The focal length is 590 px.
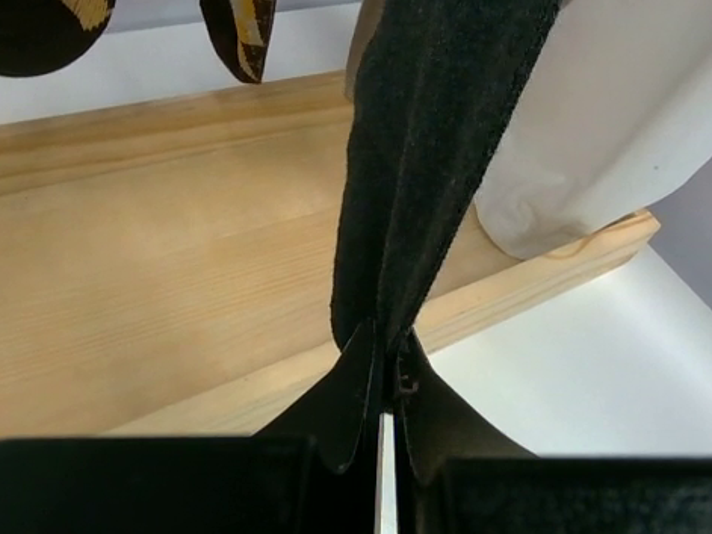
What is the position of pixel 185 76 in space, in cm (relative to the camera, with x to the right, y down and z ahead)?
(-15.0, -16.7, 52.2)

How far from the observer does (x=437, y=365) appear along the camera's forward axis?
402 millimetres

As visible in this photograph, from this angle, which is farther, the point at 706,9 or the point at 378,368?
the point at 706,9

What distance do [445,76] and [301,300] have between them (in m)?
0.30

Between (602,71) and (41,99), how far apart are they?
0.42 metres

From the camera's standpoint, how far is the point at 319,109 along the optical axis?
1.619 feet

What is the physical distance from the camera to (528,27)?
0.10 m

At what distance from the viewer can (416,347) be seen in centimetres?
12.5

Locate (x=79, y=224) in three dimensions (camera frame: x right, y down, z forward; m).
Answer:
(-0.186, -0.029, 0.403)

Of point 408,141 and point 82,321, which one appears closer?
point 408,141

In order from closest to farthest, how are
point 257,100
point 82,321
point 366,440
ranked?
point 366,440, point 82,321, point 257,100

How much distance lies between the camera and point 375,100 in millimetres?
138

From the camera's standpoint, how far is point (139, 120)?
41.7 cm

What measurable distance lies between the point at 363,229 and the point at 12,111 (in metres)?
0.43

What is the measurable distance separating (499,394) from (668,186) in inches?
6.90

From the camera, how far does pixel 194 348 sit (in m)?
0.37

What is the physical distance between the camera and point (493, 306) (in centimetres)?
39.9
